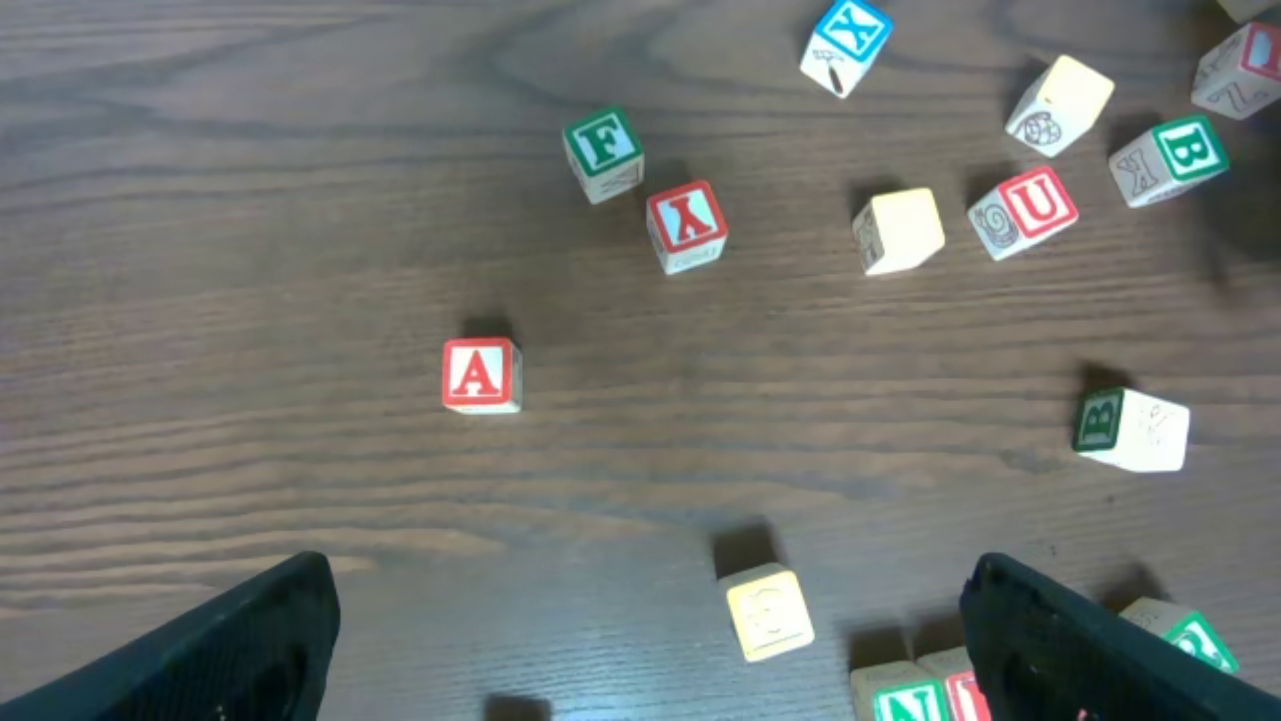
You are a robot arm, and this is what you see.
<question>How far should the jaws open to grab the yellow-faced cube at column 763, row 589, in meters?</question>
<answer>Maybe 0.031 m.</answer>
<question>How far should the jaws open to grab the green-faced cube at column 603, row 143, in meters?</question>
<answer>Maybe 0.034 m.</answer>
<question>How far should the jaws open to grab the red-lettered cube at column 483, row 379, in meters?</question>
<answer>Maybe 0.034 m.</answer>
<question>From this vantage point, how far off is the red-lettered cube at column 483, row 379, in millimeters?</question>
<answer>The red-lettered cube at column 483, row 379 sits about 287 mm away.</answer>
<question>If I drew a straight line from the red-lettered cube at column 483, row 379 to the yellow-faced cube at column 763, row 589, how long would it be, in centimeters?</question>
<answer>Approximately 15.0 cm.</answer>
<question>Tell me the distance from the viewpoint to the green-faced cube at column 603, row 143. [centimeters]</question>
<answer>About 30.8 cm.</answer>
